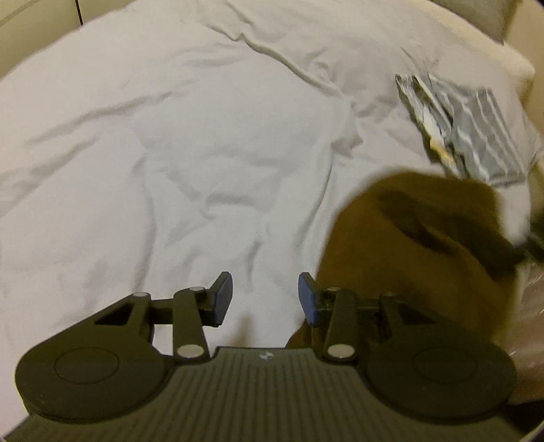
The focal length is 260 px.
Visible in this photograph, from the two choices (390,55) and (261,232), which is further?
(390,55)

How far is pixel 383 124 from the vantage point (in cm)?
34.6

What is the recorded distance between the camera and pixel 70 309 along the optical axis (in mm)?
170

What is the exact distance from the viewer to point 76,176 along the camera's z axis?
9.16 inches

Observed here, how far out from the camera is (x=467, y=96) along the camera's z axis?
1.184 ft

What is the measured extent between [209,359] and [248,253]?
0.538ft

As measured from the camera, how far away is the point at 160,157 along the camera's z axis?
25.9 cm

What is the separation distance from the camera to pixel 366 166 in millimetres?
302

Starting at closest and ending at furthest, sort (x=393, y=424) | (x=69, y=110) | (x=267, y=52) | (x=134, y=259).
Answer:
(x=393, y=424)
(x=134, y=259)
(x=69, y=110)
(x=267, y=52)

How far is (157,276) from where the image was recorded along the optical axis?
0.200m

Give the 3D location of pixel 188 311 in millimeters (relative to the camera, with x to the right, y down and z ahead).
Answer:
(-29, 31, 83)

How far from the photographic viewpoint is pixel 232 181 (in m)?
0.257

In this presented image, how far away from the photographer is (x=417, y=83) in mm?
353

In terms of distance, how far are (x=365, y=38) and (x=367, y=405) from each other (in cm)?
56.0

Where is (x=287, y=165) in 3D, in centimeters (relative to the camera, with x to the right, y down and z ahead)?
(1.7, -6.0, 27.8)

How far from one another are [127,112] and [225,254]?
24.1 cm

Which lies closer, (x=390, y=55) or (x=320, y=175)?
(x=320, y=175)

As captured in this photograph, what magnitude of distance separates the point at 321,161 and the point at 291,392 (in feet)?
0.881

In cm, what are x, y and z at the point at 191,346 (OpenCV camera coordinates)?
(-2.2, 3.5, 6.3)

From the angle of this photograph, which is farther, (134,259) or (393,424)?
(134,259)

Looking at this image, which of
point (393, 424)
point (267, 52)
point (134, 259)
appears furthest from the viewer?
point (267, 52)

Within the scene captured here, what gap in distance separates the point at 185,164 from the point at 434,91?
0.408 m

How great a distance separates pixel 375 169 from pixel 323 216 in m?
0.106
